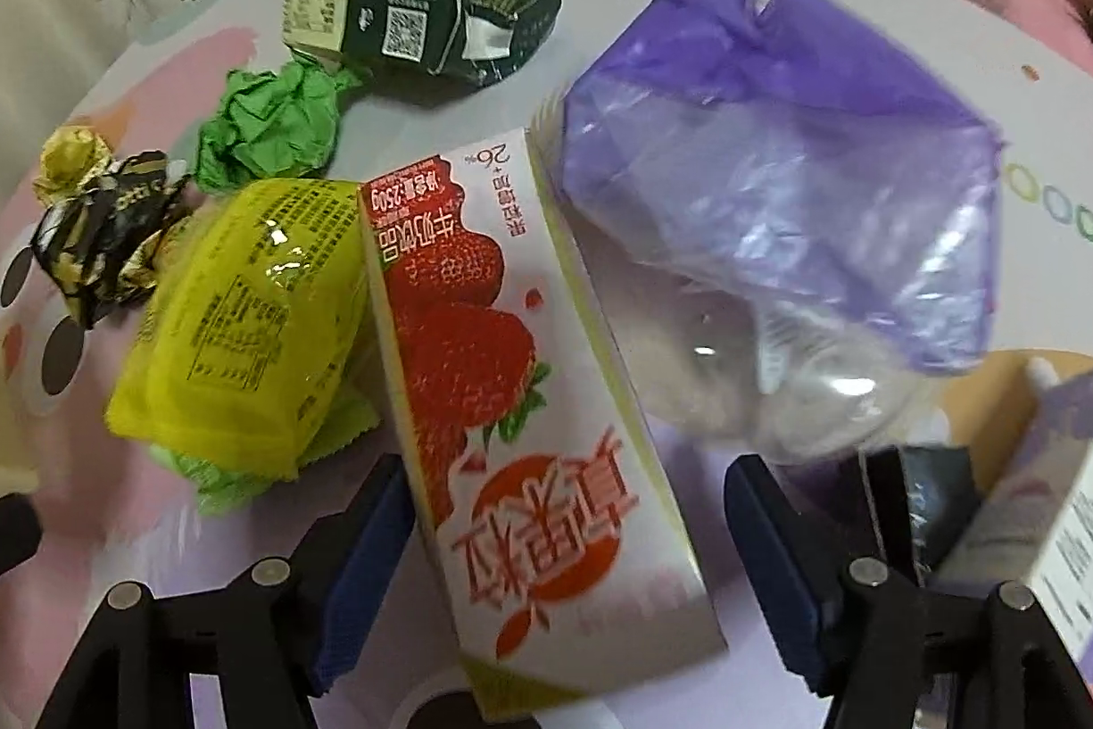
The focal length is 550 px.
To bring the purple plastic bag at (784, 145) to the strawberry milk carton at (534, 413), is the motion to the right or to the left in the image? left
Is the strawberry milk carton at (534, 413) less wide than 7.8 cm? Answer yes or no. yes
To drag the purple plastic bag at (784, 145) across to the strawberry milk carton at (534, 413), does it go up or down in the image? down
